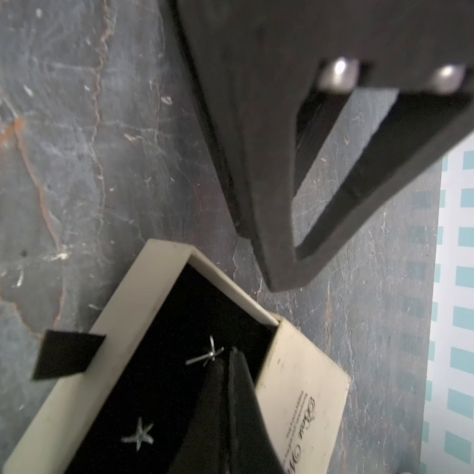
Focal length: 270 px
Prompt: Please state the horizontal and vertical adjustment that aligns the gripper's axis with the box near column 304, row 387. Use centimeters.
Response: right 3.7, down 2.8

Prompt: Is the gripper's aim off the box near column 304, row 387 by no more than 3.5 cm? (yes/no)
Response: no

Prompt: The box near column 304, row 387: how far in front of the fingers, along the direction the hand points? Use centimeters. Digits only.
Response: 1.7

